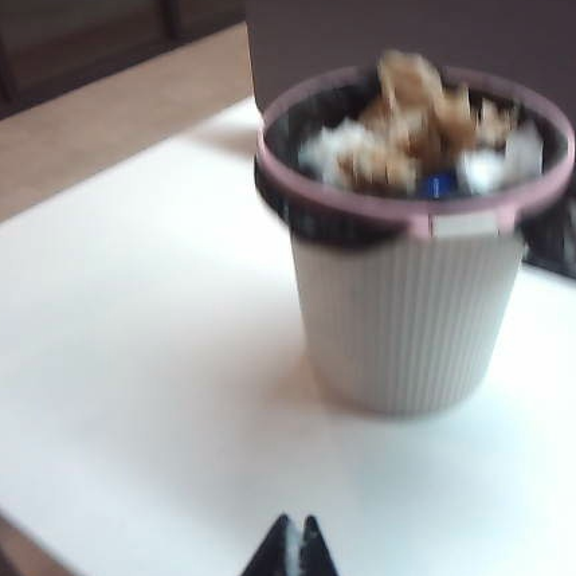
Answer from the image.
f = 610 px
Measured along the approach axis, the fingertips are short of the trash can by 32.3 centimetres.
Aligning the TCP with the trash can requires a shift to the right.
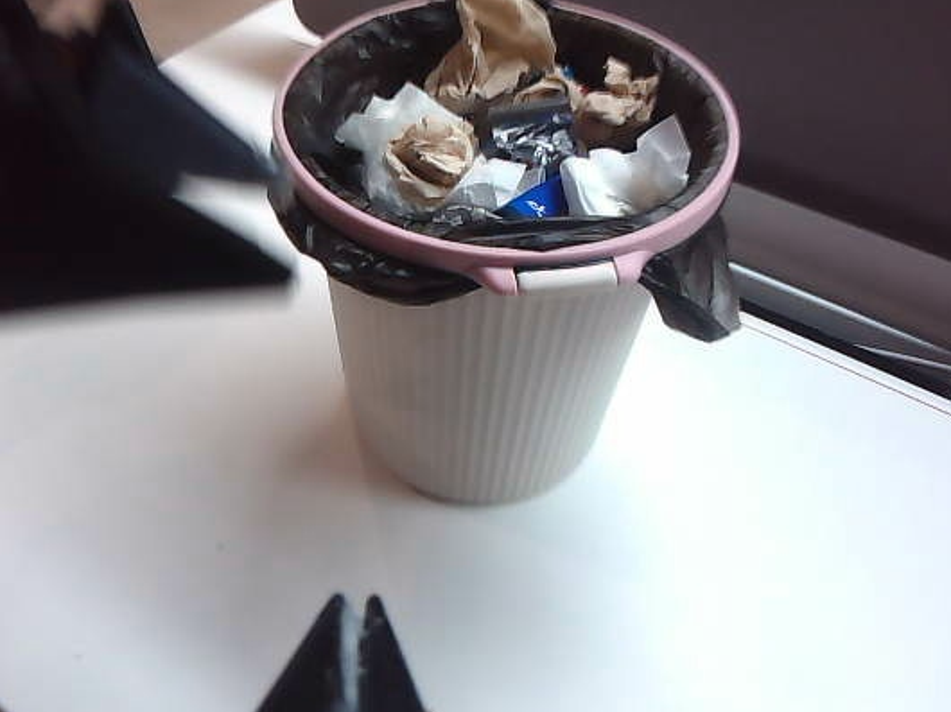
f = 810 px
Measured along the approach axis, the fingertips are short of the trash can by 29.3 centimetres.
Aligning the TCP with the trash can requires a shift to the right.
